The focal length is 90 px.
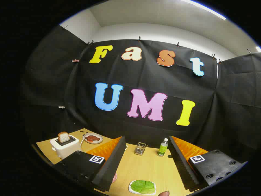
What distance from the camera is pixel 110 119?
0.897m

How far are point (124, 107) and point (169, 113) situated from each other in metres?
0.441

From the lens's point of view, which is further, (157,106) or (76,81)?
(76,81)

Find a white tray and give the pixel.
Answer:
(133, 191)

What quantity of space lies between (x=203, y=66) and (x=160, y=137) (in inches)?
41.31

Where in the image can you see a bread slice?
(63, 136)

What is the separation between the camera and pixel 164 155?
0.564 metres

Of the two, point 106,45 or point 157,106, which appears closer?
point 157,106

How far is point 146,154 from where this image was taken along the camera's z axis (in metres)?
0.595

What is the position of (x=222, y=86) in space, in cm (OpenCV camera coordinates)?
(100.7, -17.8, 59.4)

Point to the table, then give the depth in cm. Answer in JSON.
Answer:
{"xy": [149, 166], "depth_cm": 43.7}

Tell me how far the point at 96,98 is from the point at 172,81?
82.3 cm

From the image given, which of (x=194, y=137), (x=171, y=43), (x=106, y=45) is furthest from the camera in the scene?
(x=106, y=45)

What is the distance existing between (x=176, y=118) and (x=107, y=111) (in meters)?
0.697

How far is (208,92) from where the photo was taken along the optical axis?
702mm

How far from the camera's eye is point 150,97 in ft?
2.703

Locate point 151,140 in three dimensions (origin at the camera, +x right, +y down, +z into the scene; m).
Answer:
(0.196, 0.502, 0.794)

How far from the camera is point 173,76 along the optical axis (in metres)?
0.799

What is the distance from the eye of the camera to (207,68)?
711 mm

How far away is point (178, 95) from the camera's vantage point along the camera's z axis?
775 mm
